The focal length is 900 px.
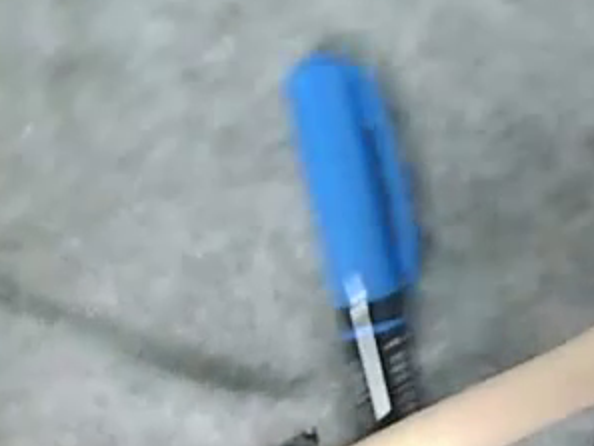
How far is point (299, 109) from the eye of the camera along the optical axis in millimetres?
151

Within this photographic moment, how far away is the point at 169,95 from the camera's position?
16.4 centimetres

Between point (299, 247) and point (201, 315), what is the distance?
0.074ft

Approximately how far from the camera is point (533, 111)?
0.151 meters

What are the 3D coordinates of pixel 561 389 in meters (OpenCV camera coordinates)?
(0.041, 0.026, 0.135)

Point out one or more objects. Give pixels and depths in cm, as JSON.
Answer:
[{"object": "blue pen", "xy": [357, 213], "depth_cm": 14.9}, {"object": "wooden pencil", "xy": [535, 387], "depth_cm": 13.6}]

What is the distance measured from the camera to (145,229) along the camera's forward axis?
168mm

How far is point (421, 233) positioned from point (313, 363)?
3.1 cm

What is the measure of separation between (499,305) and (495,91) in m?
0.037

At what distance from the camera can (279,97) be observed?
16.0cm

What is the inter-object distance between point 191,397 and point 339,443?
0.029m

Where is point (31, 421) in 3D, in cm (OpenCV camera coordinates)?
(-5.1, 3.8, 17.7)

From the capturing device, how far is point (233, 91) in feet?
0.531

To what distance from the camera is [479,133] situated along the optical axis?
6.05 inches

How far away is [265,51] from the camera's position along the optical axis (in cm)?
16.0
